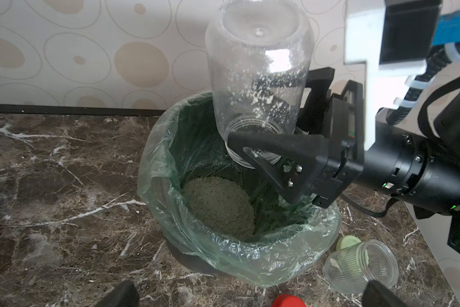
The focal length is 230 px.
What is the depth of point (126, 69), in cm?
48.0
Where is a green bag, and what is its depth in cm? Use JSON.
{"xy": [295, 230], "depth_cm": 23.6}
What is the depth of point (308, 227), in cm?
24.2
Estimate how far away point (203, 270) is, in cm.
41.8
